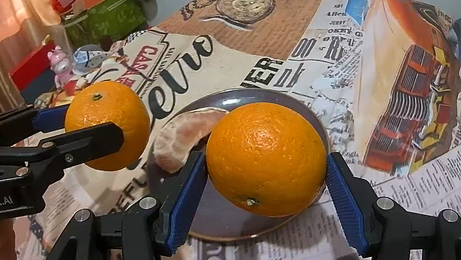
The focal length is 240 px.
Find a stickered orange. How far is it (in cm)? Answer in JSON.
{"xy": [266, 157], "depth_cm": 9.8}
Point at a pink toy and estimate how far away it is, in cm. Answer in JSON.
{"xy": [62, 65], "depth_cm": 67.0}
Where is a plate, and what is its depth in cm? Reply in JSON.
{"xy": [219, 221], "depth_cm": 18.8}
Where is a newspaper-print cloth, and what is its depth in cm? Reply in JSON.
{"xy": [374, 65], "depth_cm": 31.9}
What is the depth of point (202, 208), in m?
0.203
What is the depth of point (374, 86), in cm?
29.3
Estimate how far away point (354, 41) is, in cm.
36.9
